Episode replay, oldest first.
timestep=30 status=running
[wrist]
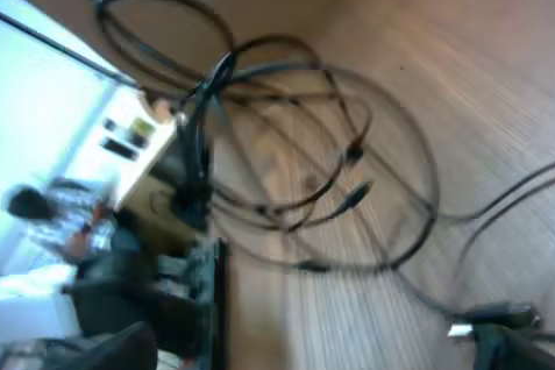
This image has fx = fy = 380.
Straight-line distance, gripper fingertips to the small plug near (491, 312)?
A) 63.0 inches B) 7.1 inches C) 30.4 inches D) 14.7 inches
B
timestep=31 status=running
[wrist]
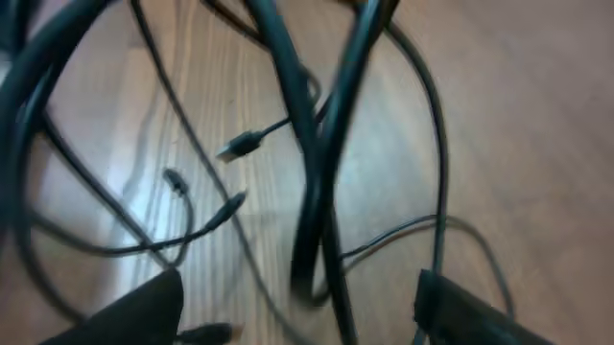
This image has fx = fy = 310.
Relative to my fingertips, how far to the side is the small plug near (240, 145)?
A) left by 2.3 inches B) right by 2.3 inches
A
